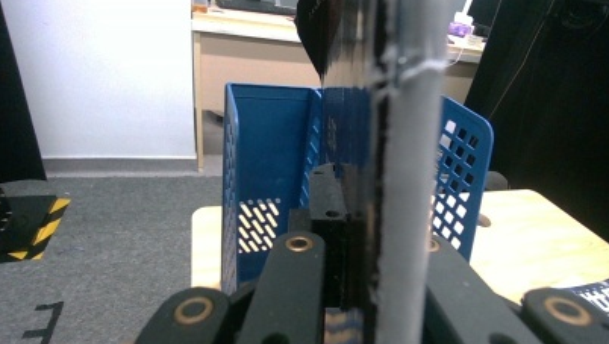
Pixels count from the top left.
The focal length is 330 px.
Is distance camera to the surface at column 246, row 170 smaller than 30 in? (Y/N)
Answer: Y
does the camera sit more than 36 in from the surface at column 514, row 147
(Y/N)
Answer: Y
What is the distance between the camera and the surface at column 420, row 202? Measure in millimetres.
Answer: 47
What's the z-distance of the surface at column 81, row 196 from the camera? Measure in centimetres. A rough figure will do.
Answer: 140
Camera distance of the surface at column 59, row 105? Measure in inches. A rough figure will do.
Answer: 54
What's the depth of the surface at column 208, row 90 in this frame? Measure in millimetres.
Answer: 1493
